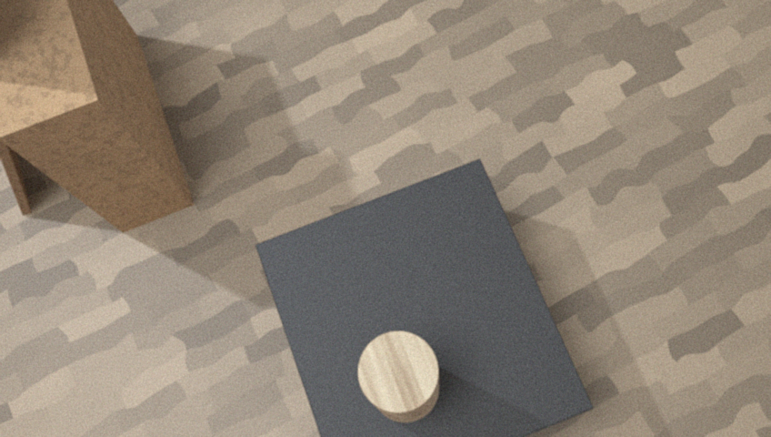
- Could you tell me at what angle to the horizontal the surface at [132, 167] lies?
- Approximately 90 deg
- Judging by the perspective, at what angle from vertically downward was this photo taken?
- Approximately 18 deg
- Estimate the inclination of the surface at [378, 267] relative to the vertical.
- Approximately 90 deg
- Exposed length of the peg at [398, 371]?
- Approximately 5.3 centimeters
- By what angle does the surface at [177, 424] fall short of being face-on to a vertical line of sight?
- Approximately 0 deg
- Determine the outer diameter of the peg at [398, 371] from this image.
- Approximately 2.7 centimeters
